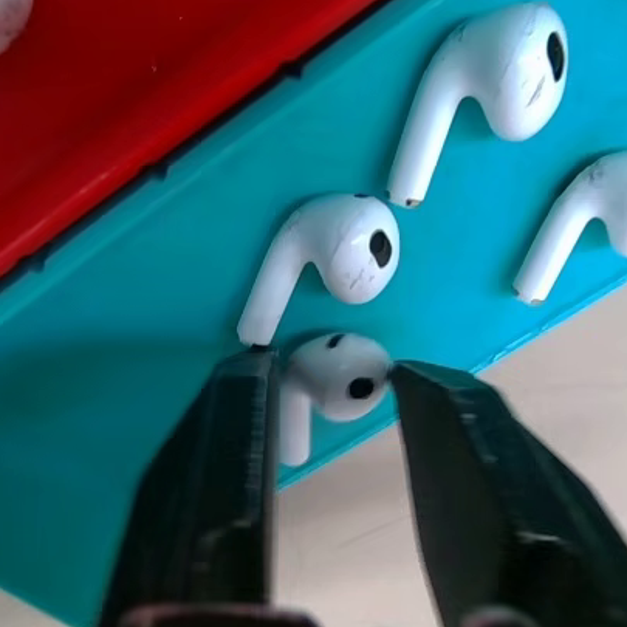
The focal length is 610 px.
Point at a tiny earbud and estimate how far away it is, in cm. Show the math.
Location: (347, 234)
Edges: (253, 287), (395, 226)
Apparent span = sqrt((395 - 253)^2 + (287 - 226)^2) = 155 px
Physical span: about 2.4 cm
Depth = focal length * physical span / apparent span = 610 * 2.4 / 155 = 9.4 cm
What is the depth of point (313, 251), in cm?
9.0
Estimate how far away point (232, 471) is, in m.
0.065
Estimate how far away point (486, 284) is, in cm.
10.7
